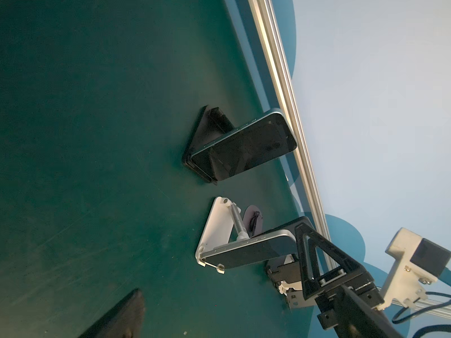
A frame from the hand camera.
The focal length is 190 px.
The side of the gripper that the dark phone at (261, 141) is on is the right.
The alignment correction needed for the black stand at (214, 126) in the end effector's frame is 2 in left and 1 in up.
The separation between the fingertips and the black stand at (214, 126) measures 11 in.
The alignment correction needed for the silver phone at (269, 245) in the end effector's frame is 2 in right and 4 in down.
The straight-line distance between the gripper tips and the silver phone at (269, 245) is 7 in.
